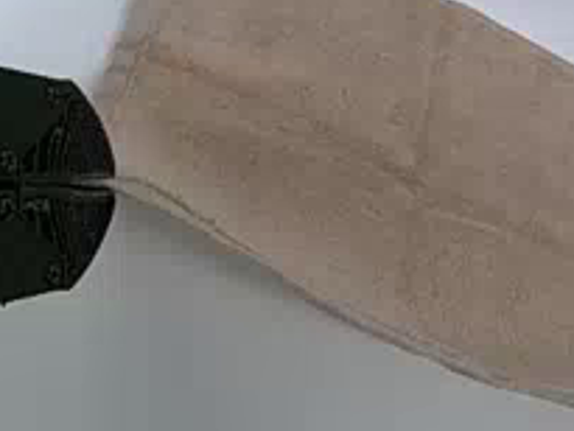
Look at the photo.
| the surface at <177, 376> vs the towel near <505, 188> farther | The towel near <505, 188> |
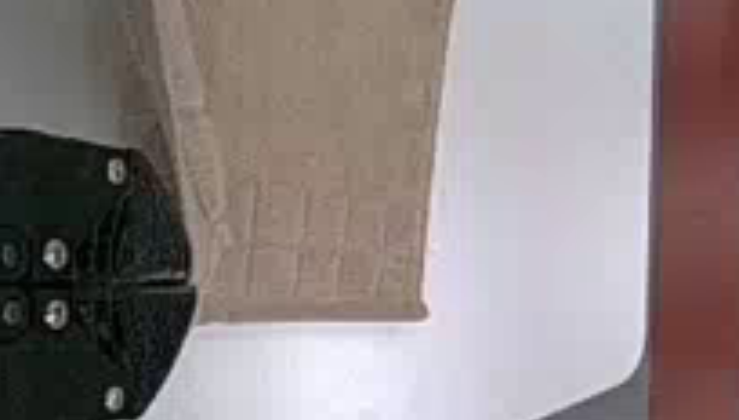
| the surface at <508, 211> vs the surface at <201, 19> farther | The surface at <508, 211> |
